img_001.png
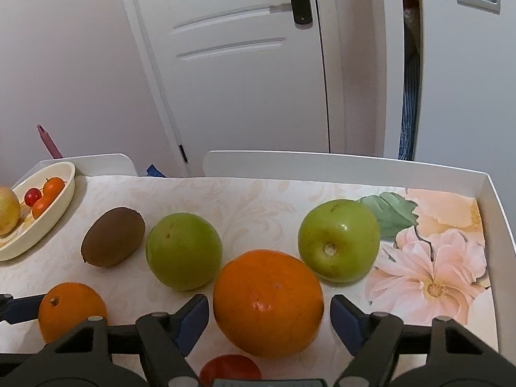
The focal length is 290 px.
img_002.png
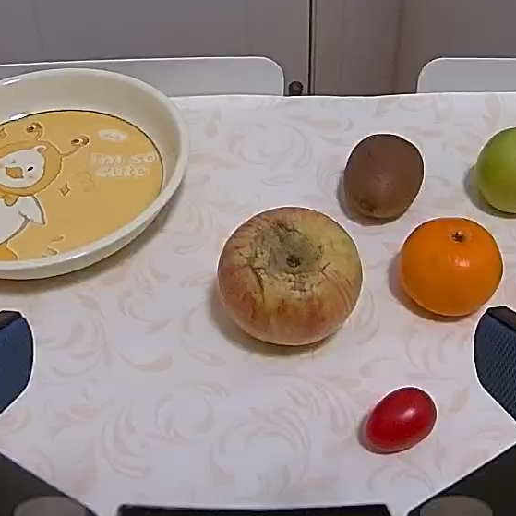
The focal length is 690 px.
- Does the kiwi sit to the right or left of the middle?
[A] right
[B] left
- A
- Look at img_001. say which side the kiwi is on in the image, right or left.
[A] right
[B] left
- B
